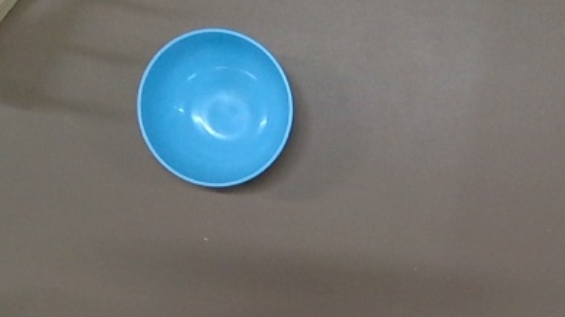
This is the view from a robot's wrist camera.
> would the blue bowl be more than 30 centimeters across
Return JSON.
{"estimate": false}
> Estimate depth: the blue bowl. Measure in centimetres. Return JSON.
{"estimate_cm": 52.3}
